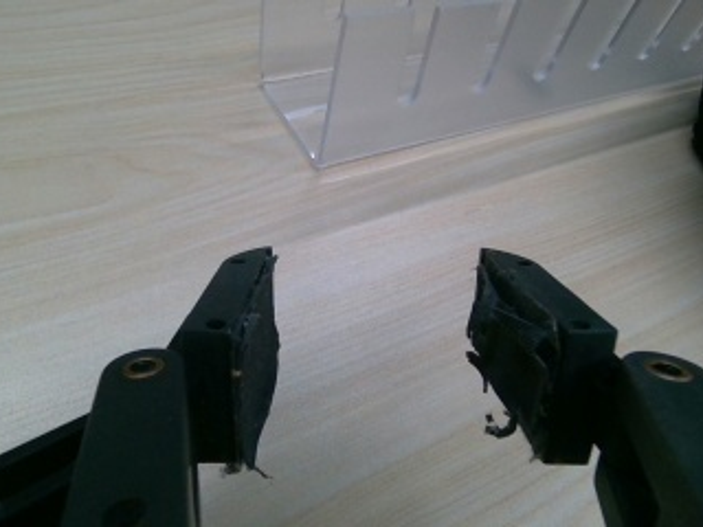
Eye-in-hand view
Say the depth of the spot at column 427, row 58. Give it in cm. 18.4 cm
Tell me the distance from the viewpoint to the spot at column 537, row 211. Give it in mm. 221 mm
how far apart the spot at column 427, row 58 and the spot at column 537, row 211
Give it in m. 0.087 m
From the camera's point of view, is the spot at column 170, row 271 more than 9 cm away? yes
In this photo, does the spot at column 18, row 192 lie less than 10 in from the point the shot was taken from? yes
